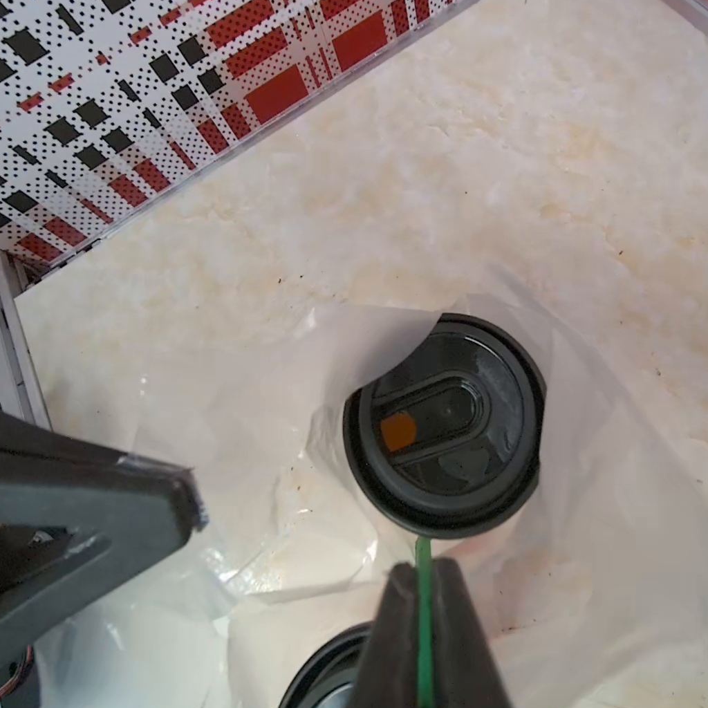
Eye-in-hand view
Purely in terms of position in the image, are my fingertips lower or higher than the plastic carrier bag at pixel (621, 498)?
Lower

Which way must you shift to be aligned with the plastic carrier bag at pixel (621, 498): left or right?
Right

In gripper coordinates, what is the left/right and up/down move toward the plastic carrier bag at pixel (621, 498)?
Right 5.6 inches, down 6.2 inches

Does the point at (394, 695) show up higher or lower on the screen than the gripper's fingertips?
Lower

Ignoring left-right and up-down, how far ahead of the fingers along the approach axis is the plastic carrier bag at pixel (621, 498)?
~7.5 inches

